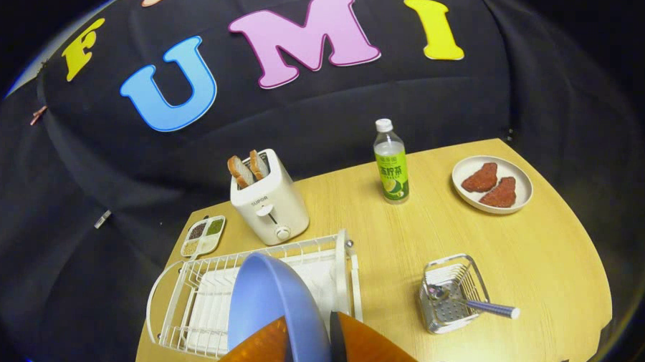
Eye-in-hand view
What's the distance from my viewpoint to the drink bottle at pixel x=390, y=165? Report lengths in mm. The drink bottle at pixel x=390, y=165 sits about 450 mm away.
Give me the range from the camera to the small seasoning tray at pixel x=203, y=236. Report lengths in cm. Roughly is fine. About 62 cm.
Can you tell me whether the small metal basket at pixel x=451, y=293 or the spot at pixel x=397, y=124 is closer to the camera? The small metal basket at pixel x=451, y=293 is the nearer one.
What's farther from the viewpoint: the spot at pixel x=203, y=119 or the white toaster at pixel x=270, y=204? The spot at pixel x=203, y=119 is further away.
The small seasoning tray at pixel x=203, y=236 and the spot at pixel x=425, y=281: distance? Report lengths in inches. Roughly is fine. The distance is about 24 in.
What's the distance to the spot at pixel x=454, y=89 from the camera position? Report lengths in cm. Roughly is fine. Maybe 64 cm.
